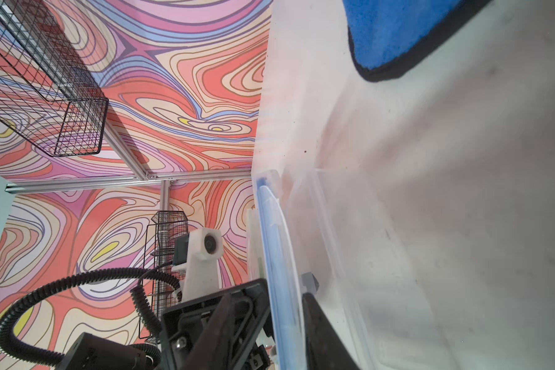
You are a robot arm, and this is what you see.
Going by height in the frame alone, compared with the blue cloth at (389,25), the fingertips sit lower.
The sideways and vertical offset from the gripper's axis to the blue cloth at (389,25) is 0.066 metres to the right and 0.110 metres up.
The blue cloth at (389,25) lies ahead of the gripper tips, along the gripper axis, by 0.076 metres.
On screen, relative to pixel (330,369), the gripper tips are higher.
